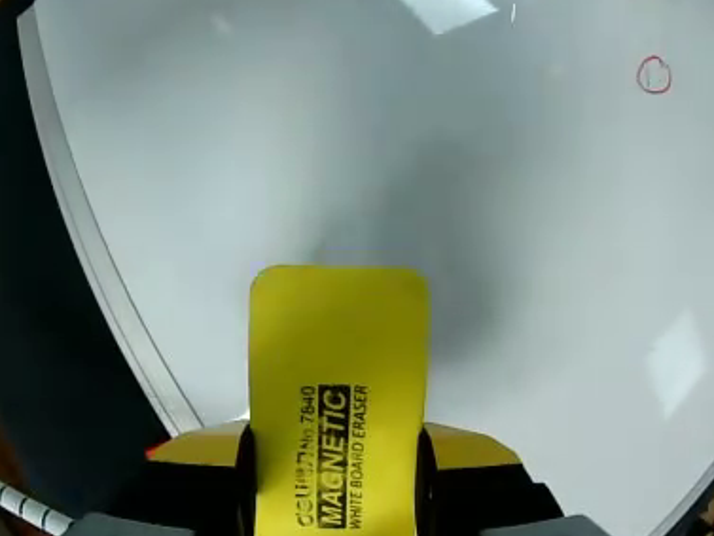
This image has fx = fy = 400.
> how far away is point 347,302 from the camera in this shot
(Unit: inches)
Somewhere near 3.9 inches.
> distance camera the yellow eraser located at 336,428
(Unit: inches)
I'd say 3.6 inches.
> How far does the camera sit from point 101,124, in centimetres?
Point 101,124 sits about 17.2 centimetres away.
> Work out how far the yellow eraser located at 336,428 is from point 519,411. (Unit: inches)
Looks like 4.6 inches.
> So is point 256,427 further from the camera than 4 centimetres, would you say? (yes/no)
yes
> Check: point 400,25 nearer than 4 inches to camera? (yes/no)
no
